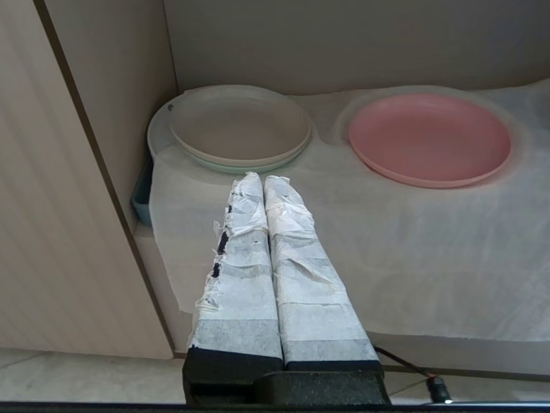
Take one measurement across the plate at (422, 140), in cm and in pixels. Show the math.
True size ≈ 19.2 cm
Opposite edges: (349, 140), (511, 140)
Apparent size = 511 - 349 = 162 px
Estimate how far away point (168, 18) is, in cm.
60.7
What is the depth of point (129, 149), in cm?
44.6
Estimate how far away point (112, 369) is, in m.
0.78
